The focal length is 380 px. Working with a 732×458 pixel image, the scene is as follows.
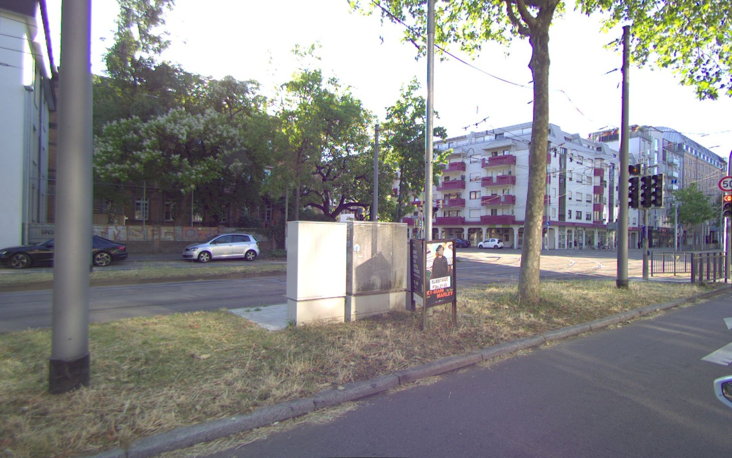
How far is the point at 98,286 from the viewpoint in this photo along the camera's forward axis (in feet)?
33.5

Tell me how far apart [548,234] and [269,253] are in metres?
44.8

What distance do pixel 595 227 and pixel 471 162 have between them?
24264mm

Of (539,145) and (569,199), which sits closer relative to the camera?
(539,145)

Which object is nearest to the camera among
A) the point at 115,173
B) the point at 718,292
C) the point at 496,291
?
the point at 496,291

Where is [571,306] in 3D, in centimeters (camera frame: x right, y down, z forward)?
(367, 129, 679)

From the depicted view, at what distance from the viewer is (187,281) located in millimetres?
11278

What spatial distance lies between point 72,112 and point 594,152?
71764 mm

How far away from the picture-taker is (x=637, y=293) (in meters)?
8.49

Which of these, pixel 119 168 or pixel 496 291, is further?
pixel 119 168

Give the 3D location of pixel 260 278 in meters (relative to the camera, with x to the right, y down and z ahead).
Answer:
(-3.50, 1.46, 12.14)

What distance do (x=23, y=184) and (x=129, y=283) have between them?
49.1 feet

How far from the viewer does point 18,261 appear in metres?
15.8

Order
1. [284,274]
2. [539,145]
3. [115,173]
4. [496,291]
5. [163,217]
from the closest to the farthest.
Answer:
[284,274] → [539,145] → [496,291] → [115,173] → [163,217]

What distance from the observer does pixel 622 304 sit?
7.33 metres

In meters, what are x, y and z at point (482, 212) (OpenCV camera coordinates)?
(17.56, -2.93, 58.01)

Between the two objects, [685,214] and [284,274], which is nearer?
[284,274]

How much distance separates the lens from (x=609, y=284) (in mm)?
9882

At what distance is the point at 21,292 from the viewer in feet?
29.2

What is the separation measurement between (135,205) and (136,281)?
40.2 metres

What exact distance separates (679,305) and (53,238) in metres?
10.3

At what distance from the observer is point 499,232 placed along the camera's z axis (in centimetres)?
6235

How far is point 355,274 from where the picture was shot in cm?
583
